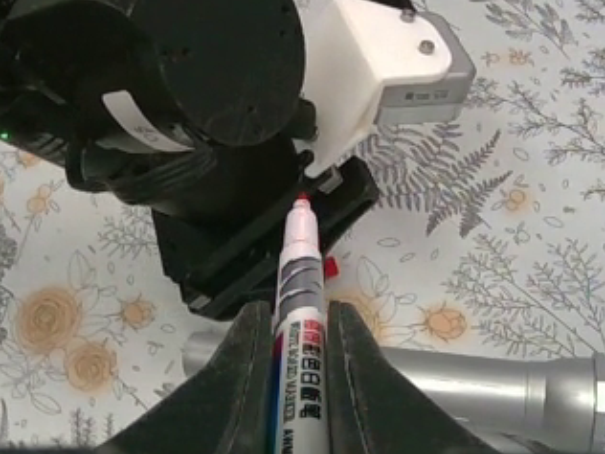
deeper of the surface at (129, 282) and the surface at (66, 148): the surface at (129, 282)
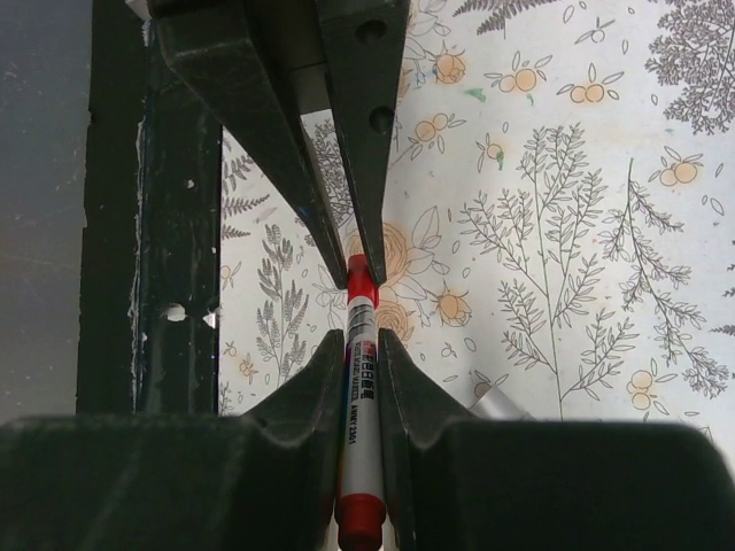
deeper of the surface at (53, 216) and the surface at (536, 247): the surface at (53, 216)
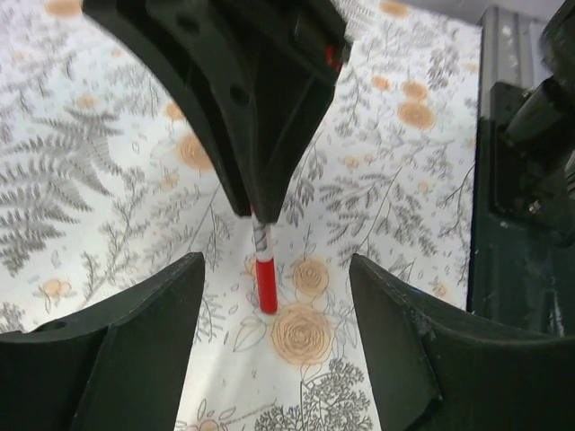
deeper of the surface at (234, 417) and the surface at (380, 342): the surface at (234, 417)
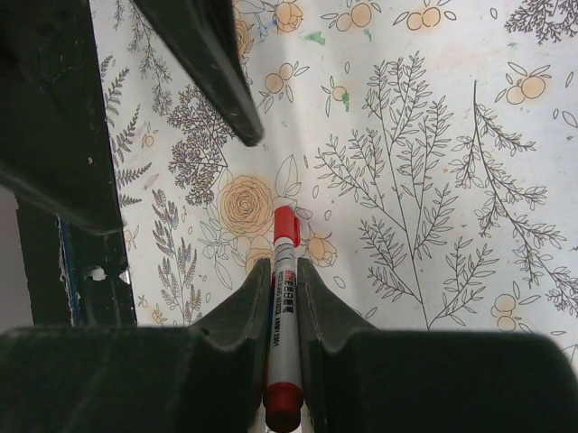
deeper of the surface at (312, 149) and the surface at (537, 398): the surface at (312, 149)
